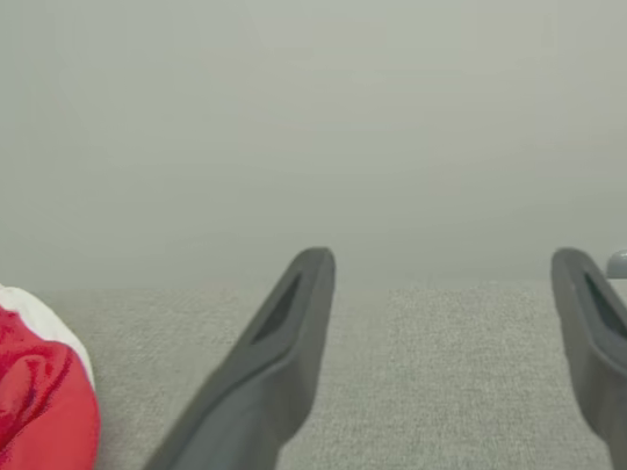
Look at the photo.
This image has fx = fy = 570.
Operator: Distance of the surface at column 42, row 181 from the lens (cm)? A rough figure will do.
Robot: I'd estimate 73 cm.
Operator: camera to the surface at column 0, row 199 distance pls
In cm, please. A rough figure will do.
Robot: It's roughly 75 cm from the lens.
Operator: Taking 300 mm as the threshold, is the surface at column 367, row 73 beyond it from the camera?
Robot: Yes
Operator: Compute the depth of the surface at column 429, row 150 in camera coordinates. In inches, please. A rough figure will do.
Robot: I'd say 24 in.
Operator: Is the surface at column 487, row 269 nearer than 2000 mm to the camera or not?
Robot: Yes
